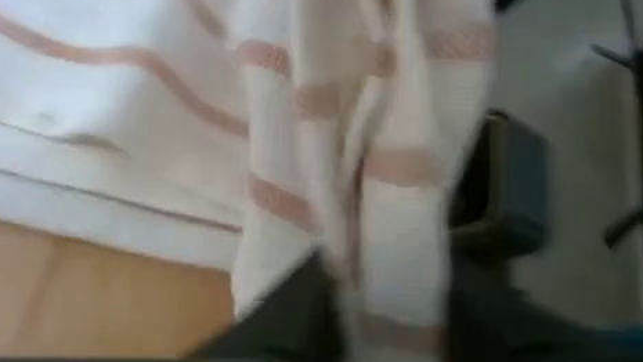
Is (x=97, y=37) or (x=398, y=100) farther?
(x=97, y=37)

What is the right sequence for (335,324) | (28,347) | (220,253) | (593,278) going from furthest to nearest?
(593,278), (220,253), (28,347), (335,324)

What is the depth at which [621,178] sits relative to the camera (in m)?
1.711

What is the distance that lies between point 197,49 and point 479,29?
0.102m

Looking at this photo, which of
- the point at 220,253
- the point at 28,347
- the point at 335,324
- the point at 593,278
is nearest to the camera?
the point at 335,324

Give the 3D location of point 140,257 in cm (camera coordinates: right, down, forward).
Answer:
(-5.6, 2.4, 14.0)

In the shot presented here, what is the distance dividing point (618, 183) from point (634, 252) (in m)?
0.271

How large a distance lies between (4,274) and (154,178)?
0.048 metres

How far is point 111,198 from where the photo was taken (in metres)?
0.142

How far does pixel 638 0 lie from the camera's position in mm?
2141

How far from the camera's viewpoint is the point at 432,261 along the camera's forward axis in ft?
0.290

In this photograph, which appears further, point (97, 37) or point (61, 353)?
point (97, 37)

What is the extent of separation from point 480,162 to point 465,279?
0.085 metres

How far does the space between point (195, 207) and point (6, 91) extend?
6.7 centimetres

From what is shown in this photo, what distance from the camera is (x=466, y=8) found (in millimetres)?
97

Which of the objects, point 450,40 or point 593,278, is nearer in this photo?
point 450,40

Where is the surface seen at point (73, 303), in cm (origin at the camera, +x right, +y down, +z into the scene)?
(-7.2, 3.6, 13.0)

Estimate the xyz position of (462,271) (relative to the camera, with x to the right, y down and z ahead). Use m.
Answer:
(0.027, 0.017, 0.084)

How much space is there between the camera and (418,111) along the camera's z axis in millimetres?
89

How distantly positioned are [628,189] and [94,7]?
6.599 ft

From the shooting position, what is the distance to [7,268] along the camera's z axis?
12.6 cm

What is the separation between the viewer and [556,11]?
1.880 meters

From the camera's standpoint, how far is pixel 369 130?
9.3cm
